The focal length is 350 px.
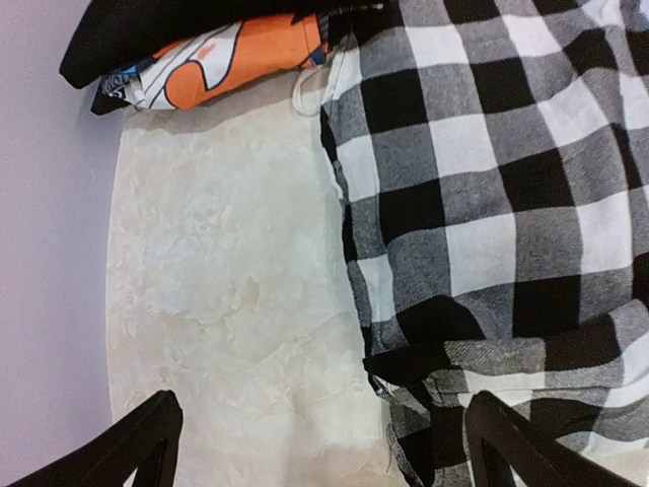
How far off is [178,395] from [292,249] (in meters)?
0.155

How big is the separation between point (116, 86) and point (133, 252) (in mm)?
152

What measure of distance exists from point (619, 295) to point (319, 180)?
0.665 feet

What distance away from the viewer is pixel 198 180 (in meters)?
0.273

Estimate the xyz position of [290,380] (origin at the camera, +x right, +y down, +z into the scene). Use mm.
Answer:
(-21, 95, 217)

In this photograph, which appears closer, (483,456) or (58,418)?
(483,456)

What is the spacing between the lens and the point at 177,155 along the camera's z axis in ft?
0.945

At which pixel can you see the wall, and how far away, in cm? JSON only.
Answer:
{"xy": [46, 254], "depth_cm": 26.8}

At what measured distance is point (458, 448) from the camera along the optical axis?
0.500 feet

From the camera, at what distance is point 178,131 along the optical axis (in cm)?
29.4

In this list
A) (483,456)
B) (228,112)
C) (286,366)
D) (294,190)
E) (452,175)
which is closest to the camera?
(483,456)

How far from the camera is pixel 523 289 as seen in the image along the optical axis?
0.169 m

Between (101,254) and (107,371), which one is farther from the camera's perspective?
(101,254)

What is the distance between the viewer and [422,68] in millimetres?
207

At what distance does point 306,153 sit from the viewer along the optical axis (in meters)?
0.242

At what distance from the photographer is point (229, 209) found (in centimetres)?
25.7

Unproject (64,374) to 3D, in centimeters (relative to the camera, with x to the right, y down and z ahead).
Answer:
(-25.6, 13.6, 25.8)

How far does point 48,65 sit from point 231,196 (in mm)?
287
